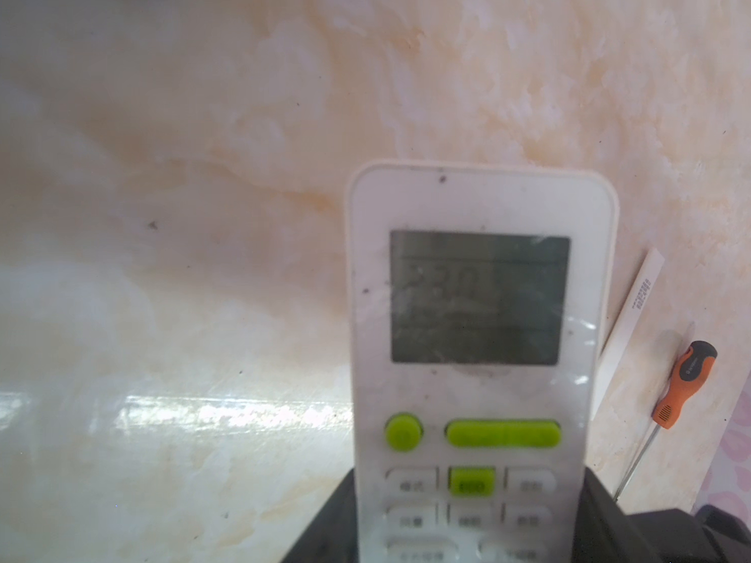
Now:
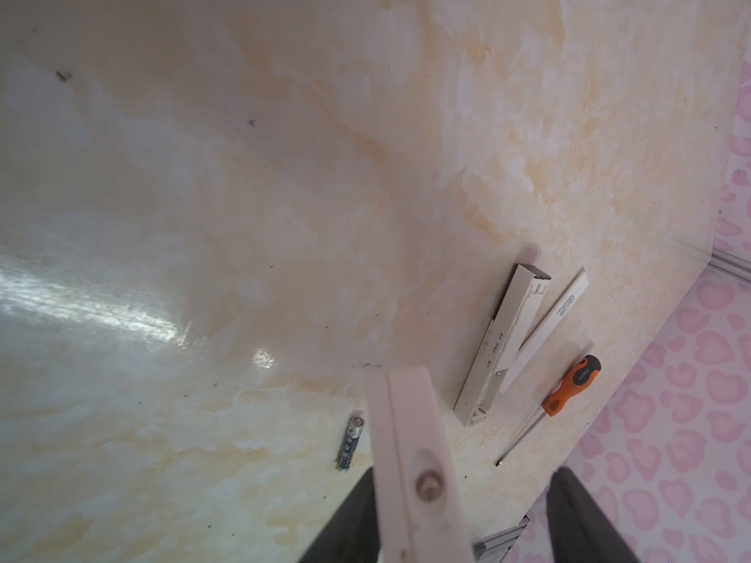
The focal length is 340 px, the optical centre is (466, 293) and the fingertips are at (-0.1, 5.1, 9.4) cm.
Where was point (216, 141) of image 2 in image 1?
[120, 261]
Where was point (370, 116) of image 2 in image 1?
[296, 166]
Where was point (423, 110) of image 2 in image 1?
[361, 134]
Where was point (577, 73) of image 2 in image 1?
[553, 14]
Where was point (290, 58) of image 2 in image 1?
[170, 138]
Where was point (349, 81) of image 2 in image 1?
[253, 135]
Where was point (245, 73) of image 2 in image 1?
[121, 173]
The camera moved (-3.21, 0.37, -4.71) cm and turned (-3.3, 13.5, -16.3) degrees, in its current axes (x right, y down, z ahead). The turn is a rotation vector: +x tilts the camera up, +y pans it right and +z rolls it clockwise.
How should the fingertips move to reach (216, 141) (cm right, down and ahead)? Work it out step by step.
In image 1: (120, 261)
Lens distortion: small
With the camera's turn undone = (120, 261) rotated by (3.3, -13.5, 16.3) degrees = (-70, 80)
Shift in x = -70 - 216 = -286 px
Pixels from centre = -70 - 466 = -536 px
Depth = (focal length × move right - pixels from centre × move ahead) / shift = (340 × (-3.21) - (-536) × (-4.71)) / (-286) = (-1091.4 - 2524.56) / (-286) = -3615.96 / (-286) = 12.6 cm
Right of the camera ≈ -9.3 cm
Down from the camera ≈ -5.3 cm
From the fingertips = (right, down, depth) - fingertips = (-9.3, -5.3, 12.6) - (-0.1, 5.1, 9.4) = (-9.2, -10.4, 3.2) cm
Would the fingertips close on that exact spot? no
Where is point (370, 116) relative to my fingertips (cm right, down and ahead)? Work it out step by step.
In image 1: (296, 166)
Lens distortion: small
With the camera's turn undone = (296, 166) rotated by (3.3, -13.5, 16.3) degrees = (231, 58)
Shift in x = 231 - 370 = -139 px
Pixels from centre = 231 - 466 = -235 px
Depth = (focal length × move right - pixels from centre × move ahead) / shift = (340 × (-3.21) - (-235) × (-4.71)) / (-139) = (-1091.4 - 1106.85) / (-139) = -2198.25 / (-139) = 15.8 cm
Right of the camera ≈ -4.5 cm
Down from the camera ≈ -7.7 cm
From the fingertips = (right, down, depth) - fingertips = (-4.5, -7.7, 15.8) - (-0.1, 5.1, 9.4) = (-4.4, -12.8, 6.4) cm
Would the fingertips close on that exact spot? no
